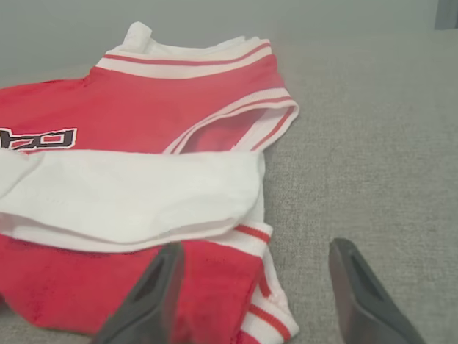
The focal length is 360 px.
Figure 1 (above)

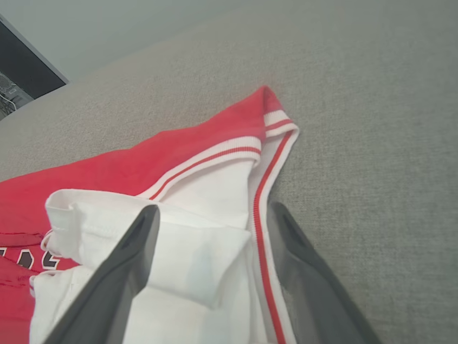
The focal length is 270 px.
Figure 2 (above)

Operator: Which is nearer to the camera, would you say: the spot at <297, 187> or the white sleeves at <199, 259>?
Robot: the white sleeves at <199, 259>
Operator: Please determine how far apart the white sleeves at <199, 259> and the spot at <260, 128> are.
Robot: roughly 8.1 cm
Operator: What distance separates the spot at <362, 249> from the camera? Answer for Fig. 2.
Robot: roughly 12.7 cm
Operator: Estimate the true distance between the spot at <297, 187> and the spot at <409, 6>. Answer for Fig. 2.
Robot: roughly 16.8 cm
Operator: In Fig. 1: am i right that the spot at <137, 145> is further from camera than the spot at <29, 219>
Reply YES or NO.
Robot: YES
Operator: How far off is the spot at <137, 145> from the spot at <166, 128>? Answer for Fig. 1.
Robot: roughly 2.2 cm
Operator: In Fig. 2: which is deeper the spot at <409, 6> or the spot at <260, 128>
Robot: the spot at <409, 6>
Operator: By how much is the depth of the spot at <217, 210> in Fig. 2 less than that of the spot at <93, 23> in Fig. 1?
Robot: 51.4 cm
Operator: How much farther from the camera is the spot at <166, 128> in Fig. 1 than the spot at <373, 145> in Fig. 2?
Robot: 8.5 cm
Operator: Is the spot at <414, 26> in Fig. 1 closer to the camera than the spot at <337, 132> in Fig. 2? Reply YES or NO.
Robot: NO
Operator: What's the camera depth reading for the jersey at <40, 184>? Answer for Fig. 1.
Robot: roughly 17.2 cm
